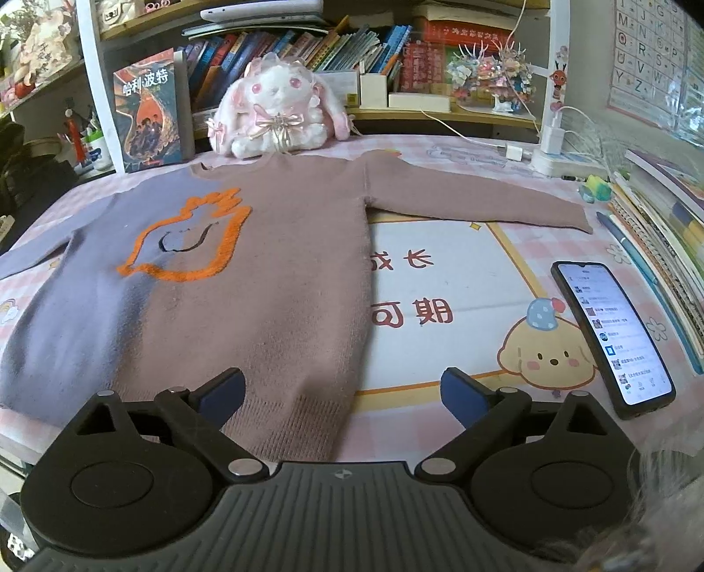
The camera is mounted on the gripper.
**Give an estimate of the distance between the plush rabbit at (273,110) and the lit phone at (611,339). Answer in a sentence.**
The actual distance between the plush rabbit at (273,110) and the lit phone at (611,339) is close to 52 cm.

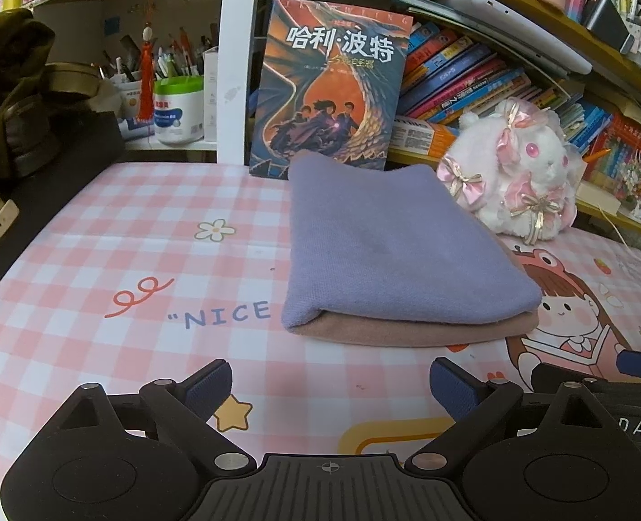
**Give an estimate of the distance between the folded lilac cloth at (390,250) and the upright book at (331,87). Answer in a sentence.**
The actual distance between the folded lilac cloth at (390,250) and the upright book at (331,87) is close to 22 cm.

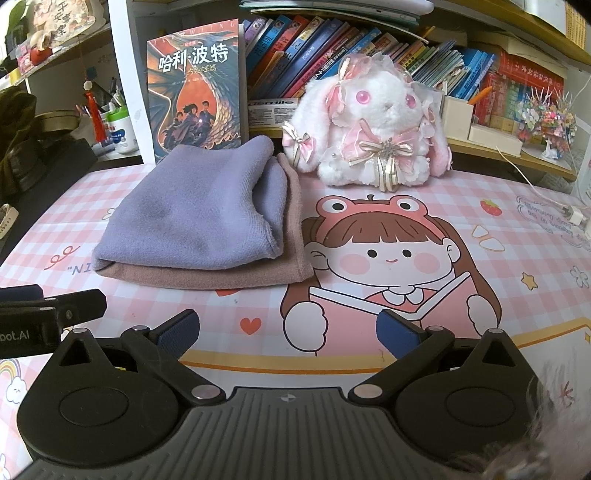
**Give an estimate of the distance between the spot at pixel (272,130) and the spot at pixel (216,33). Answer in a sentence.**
The actual distance between the spot at pixel (272,130) and the spot at pixel (216,33) is close to 18 cm.

